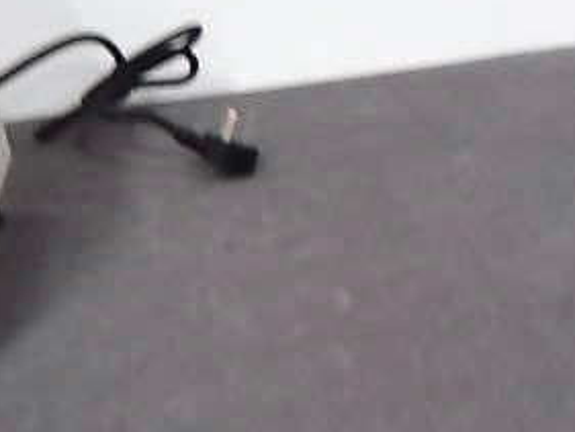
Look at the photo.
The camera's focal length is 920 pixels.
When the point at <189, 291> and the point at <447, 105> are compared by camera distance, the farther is the point at <447, 105>.
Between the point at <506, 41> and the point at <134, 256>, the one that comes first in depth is the point at <134, 256>.
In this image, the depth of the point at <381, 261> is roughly 483 millimeters.
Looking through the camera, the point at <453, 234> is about 503 millimeters away.
